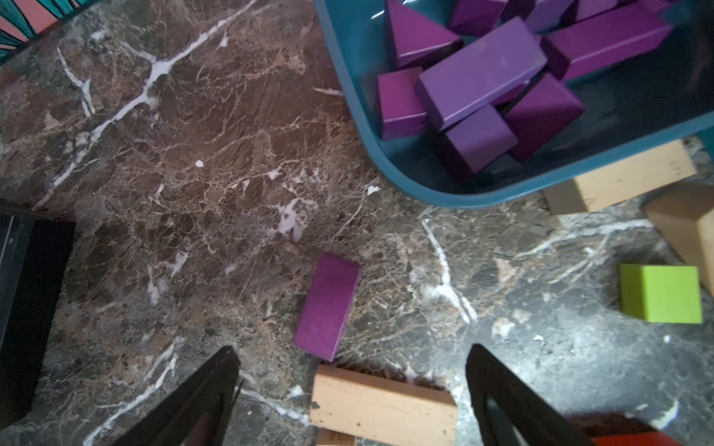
Where in the image can you see a tan block? If something is missing from the image, reply null.
(382, 405)
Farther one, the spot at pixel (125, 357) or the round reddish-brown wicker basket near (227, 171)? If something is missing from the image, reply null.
null
What's the range from the camera to the spot at pixel (358, 202)?
around 18.1 centimeters
What's the z-distance of the spot at pixel (193, 248) from the camera?
around 19.1 centimeters
